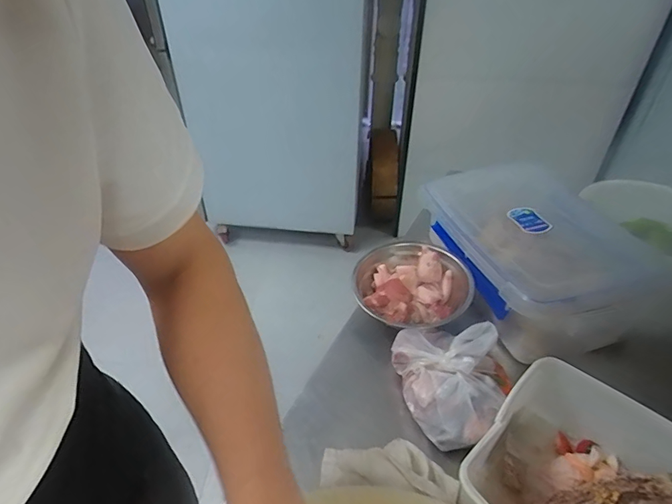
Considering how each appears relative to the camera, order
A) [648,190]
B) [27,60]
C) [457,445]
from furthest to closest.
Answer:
[648,190], [457,445], [27,60]

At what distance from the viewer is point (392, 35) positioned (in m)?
1.732

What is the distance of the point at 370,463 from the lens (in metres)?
0.502

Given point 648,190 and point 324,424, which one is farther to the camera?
point 648,190

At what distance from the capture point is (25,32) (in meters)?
0.196

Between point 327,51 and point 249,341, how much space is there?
4.030ft

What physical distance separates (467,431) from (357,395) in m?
0.159

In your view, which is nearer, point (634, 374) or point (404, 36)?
point (634, 374)

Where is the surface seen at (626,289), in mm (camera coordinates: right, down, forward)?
(388, 50, 596)

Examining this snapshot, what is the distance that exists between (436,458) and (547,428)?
153 millimetres

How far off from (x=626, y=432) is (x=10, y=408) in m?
0.593

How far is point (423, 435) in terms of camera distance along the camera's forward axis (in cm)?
57.0

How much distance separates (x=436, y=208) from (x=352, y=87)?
2.552 feet

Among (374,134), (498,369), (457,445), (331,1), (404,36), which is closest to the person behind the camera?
(457,445)

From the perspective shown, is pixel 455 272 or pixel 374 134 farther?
pixel 374 134

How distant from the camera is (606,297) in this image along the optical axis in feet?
1.882

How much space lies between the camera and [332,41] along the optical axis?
136.3 centimetres

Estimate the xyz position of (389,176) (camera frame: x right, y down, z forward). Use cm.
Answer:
(22.5, -31.7, 187.6)

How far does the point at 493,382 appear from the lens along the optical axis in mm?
560

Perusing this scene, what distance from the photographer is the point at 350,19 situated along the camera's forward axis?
51.82 inches

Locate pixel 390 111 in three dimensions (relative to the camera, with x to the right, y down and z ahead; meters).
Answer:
(0.250, -0.647, 2.056)

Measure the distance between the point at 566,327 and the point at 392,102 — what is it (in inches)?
63.98

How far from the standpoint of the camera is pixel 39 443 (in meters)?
0.247
